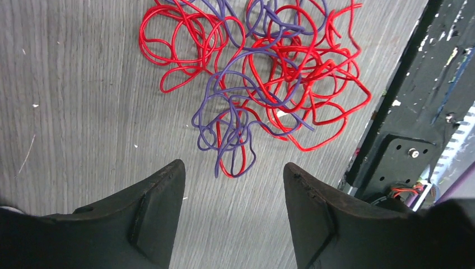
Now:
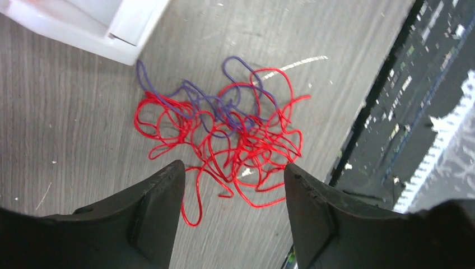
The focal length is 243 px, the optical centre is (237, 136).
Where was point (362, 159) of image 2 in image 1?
[412, 94]
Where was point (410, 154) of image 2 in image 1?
[467, 86]
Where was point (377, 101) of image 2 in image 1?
[437, 15]
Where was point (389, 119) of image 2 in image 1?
[447, 39]
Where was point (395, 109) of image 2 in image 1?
[456, 24]
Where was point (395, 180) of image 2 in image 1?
[448, 118]
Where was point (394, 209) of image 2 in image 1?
[442, 155]
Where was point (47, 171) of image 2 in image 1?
[27, 119]
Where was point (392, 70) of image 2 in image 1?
out of view
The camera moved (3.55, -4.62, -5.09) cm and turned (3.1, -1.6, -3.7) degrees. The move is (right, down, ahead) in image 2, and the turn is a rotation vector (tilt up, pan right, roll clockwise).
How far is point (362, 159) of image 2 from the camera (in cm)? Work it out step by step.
Same point in image 1: (412, 94)
Lens distortion: small
Without the rotation = (412, 94) rotated by (-3.1, 1.6, 3.7) degrees = (423, 118)
Shift in x = 423 - 362 = 61 px
Pixels from centre = 423 - 237 = 186 px
Depth = (focal length * move right - pixels from centre * move ahead) / shift = (243 * 3.55 - 186 * (-5.09)) / 61 = (862.65 - (-946.74)) / 61 = 1809.39 / 61 = 29.7 cm
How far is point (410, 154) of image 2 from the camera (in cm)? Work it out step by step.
Same point in image 1: (467, 86)
Lens distortion: small
Without the rotation = (467, 86) rotated by (-3.1, 1.6, 3.7) degrees = (481, 114)
Shift in x = 481 - 410 = 71 px
Pixels from centre = 481 - 237 = 244 px
Depth = (focal length * move right - pixels from centre * move ahead) / shift = (243 * 3.55 - 244 * (-5.09)) / 71 = (862.65 - (-1241.96)) / 71 = 2104.61 / 71 = 29.6 cm
